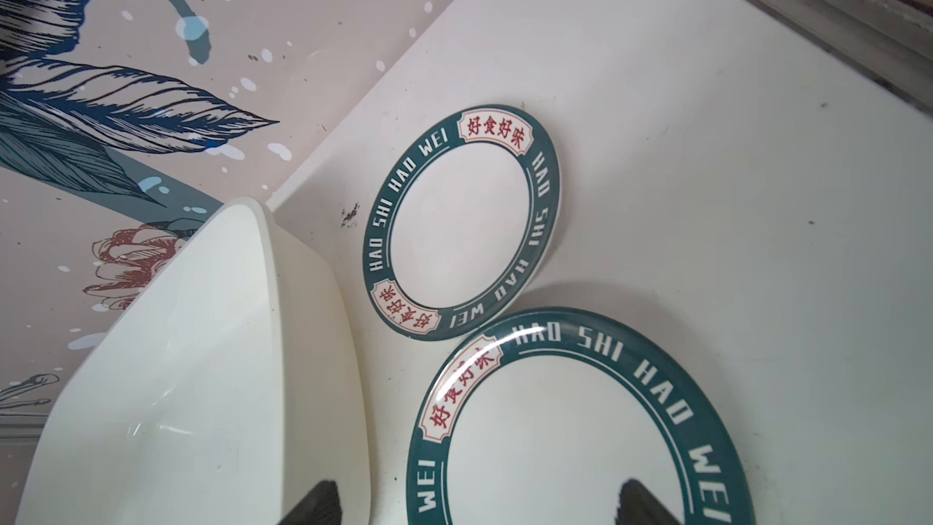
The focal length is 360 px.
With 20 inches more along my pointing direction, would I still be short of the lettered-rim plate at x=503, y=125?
No.

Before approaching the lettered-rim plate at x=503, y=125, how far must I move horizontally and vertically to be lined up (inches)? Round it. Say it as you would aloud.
Right one inch; up three inches.

